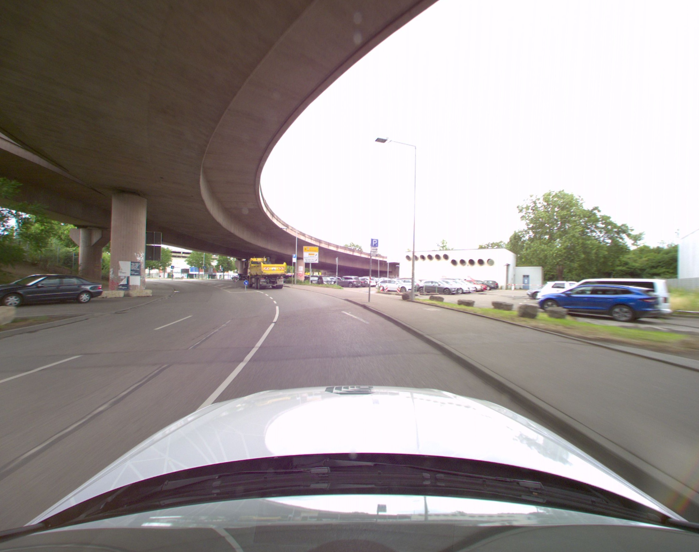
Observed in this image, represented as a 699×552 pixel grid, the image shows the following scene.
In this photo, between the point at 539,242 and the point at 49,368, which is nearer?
the point at 49,368

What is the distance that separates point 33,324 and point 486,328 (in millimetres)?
14058

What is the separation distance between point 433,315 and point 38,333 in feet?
39.9

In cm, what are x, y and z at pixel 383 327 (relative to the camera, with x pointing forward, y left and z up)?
(850, -97, -147)

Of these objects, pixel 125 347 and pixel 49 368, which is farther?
pixel 125 347

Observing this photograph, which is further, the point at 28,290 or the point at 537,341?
the point at 28,290

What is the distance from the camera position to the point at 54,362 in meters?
5.46

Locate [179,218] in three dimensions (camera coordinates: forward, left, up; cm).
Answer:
(2761, 1622, 543)

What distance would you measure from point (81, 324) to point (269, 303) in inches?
312

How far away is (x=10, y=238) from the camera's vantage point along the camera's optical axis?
2015cm

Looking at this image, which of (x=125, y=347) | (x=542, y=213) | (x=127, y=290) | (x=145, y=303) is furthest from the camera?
(x=542, y=213)

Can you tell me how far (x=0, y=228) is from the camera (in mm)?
16857

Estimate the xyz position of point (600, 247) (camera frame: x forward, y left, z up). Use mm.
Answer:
(48896, -41188, 4710)

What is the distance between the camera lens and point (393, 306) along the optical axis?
42.2ft

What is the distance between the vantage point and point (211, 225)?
2990 centimetres

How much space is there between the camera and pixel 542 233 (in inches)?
2155

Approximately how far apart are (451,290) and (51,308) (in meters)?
28.4

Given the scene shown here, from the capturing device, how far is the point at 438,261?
54994 millimetres

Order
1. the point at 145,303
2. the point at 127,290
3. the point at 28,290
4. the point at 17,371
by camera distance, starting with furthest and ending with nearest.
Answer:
the point at 127,290, the point at 145,303, the point at 28,290, the point at 17,371

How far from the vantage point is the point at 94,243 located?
3312cm

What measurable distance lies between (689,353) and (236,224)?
120ft

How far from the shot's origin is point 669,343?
5.75 metres

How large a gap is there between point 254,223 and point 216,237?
515 centimetres
